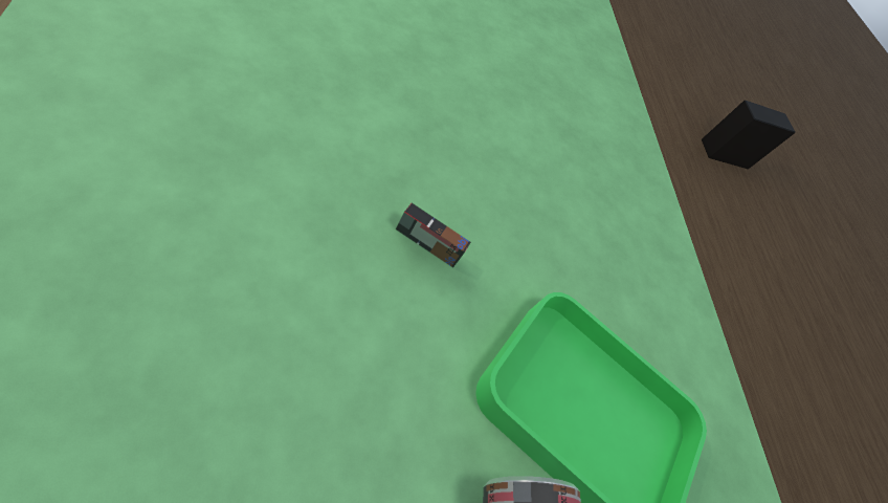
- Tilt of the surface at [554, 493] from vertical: 88 degrees
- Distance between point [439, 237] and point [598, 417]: 267 millimetres
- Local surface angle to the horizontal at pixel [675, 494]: 90 degrees
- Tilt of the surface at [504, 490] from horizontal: 60 degrees
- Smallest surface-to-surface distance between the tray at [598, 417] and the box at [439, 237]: 102 millimetres
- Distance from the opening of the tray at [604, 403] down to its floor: 30 millimetres
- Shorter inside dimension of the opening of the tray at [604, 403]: 163 millimetres
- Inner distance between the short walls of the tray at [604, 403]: 223 millimetres
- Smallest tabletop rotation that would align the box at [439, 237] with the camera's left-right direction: 27 degrees
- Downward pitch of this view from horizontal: 52 degrees
